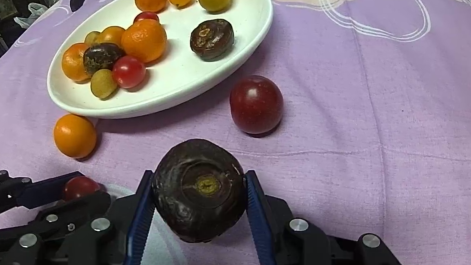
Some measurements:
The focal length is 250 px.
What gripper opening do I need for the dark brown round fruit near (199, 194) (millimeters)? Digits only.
42
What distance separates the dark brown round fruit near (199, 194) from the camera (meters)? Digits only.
0.102
